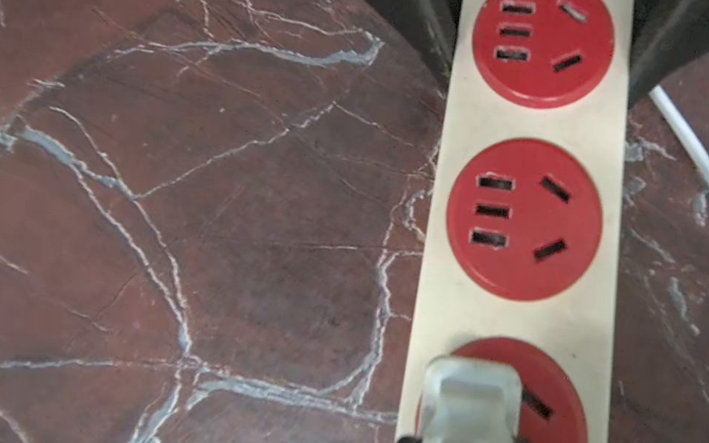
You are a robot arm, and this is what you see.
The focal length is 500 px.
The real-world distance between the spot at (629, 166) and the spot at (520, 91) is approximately 5.2 cm.
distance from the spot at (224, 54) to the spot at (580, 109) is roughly 12.4 cm
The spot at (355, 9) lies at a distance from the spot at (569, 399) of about 13.4 cm.
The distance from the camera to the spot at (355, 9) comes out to 17.2 cm.
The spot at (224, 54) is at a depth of 18.2 cm.
